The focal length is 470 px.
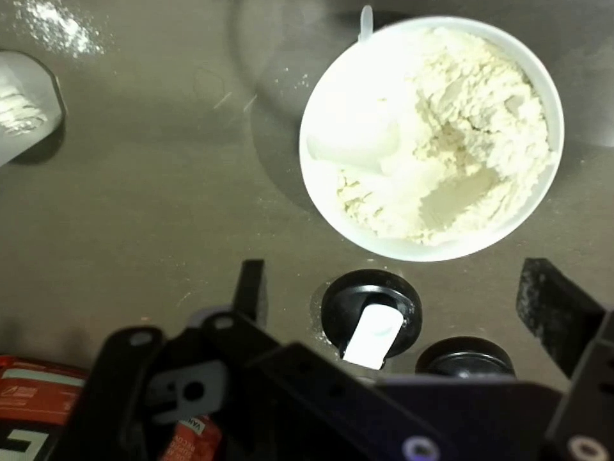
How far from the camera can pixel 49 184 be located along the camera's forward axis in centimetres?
43.2

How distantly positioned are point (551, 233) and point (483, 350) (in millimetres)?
130

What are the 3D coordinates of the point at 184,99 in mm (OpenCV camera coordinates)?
(-98, -105, 376)

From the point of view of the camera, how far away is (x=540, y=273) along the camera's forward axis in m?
0.15

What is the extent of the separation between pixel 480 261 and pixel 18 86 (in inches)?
15.42

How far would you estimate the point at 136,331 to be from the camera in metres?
0.11

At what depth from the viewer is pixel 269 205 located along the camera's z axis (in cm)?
41.3

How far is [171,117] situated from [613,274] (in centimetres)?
39.6

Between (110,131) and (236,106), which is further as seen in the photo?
(110,131)

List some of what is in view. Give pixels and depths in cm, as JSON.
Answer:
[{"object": "black lid", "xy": [354, 305], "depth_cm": 42.3}]

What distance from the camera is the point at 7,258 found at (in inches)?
19.03

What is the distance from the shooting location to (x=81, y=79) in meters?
0.38

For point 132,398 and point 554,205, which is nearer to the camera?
point 132,398

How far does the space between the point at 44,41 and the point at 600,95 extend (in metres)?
0.42

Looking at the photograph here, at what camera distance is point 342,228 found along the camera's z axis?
13.34 inches

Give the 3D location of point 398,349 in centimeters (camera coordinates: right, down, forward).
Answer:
(8.5, 11.2, 43.9)

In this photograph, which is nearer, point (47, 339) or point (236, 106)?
point (236, 106)

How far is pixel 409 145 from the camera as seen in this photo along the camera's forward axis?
319mm
